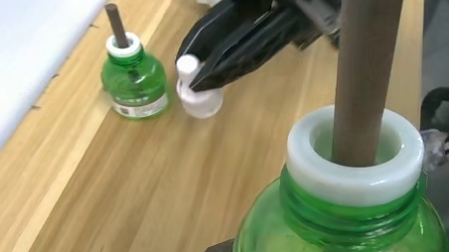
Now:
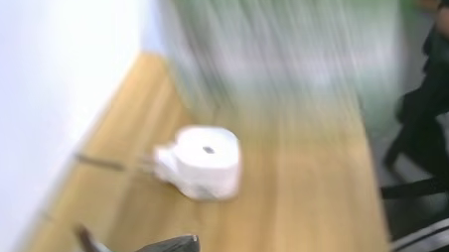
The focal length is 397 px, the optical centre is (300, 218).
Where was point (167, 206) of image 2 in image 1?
hidden
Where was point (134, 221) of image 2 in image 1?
[170, 35]
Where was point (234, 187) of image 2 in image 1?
hidden
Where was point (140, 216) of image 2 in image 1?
[176, 31]
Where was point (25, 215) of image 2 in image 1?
[71, 15]
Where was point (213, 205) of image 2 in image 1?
hidden
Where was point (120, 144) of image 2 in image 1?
out of view
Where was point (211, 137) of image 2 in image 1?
out of view
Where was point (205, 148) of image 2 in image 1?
out of view
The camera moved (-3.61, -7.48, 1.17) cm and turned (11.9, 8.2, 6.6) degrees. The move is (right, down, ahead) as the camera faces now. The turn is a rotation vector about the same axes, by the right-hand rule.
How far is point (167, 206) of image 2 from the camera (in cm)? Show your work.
In image 1: hidden, so can't triangulate
Depth by eye: about 35.4 cm
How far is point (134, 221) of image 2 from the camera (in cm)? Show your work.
In image 1: (170, 35)
Lens distortion: small
Without the rotation = (170, 35) rotated by (-11.9, -8.2, -6.6) degrees = (99, 138)
Shift in y = 138 - 221 = -83 px
Pixels from centre = 138 - 218 = -80 px
Depth = (focal length * move down - pixels from centre * move ahead) / shift = (397 * (-7.48) - (-80) * 1.17) / (-83) = (-2969.56 - (-93.6)) / (-83) = -2875.96 / (-83) = 34.7 cm
